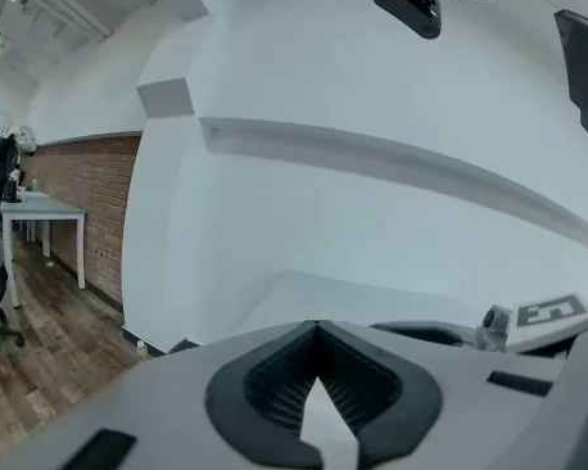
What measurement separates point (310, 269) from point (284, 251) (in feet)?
0.563

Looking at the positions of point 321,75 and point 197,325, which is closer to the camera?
point 321,75

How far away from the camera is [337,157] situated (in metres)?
0.981

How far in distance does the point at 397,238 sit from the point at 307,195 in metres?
0.542

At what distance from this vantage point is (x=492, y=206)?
83.7 cm

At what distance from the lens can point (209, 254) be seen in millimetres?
1137

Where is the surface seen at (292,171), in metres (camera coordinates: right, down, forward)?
(-0.014, -0.348, 1.027)

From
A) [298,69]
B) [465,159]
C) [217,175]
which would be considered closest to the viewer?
[465,159]

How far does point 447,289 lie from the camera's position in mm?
920

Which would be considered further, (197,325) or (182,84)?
(197,325)

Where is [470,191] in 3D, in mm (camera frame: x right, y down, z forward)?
(1038, -250, 861)

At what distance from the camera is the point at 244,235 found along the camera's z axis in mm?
1093

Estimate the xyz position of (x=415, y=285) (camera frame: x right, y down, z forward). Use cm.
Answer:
(67.9, 29.5, 95.5)

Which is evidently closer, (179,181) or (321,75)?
(321,75)

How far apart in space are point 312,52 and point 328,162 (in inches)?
25.14

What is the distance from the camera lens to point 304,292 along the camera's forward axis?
868 millimetres

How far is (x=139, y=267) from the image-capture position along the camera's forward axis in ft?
3.319

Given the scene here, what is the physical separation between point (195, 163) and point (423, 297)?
1.485m

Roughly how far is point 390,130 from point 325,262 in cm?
75.3

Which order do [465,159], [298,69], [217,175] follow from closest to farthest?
[465,159], [298,69], [217,175]

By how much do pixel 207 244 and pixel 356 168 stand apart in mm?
966

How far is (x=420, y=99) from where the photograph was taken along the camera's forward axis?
732mm

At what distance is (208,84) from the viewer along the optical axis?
887 millimetres
